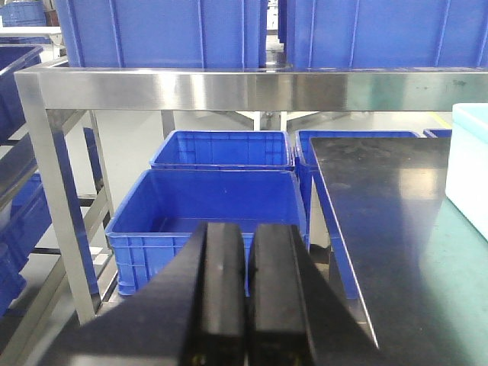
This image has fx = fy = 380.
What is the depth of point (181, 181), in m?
1.073
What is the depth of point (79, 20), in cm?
59.1
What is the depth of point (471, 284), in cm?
29.5
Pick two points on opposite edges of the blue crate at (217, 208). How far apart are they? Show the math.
True span: about 48.4 cm
Endpoints: (109, 241), (297, 185)
Span in the image = sqrt((297 - 109)^2 + (241 - 185)^2) = 196 px
